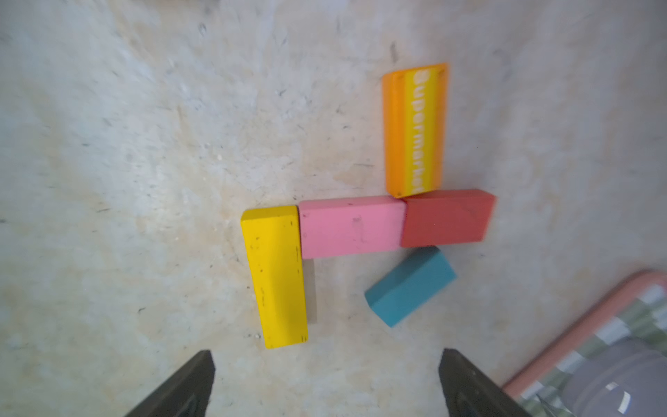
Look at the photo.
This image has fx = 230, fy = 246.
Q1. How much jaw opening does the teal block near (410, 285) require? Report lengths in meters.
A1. 0.031m.

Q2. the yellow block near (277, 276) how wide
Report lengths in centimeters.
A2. 2.8cm.

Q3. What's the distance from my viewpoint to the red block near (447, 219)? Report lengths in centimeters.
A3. 13.8cm.

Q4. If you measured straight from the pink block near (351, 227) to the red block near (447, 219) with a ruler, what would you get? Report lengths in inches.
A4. 2.3in.

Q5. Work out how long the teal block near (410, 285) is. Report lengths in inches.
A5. 2.3in.

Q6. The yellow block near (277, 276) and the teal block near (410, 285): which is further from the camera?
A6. The teal block.

